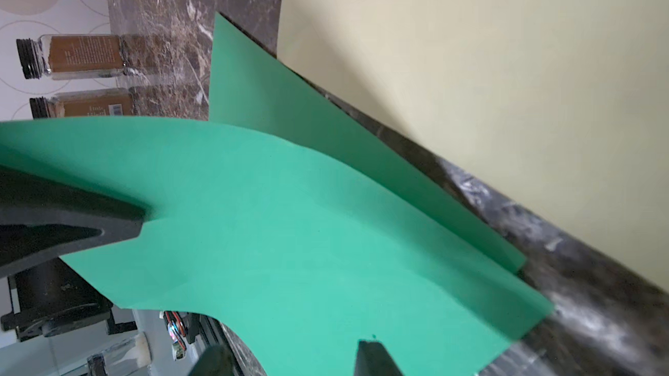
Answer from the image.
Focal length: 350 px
Question: If you stood opposite the camera facing the lens, which side is the pale cream-yellow paper at (x=543, y=11) on, left or right?
Answer: left

Question: Is a left pan the correct fix for the pale cream-yellow paper at (x=543, y=11) being off-centre?
Answer: no

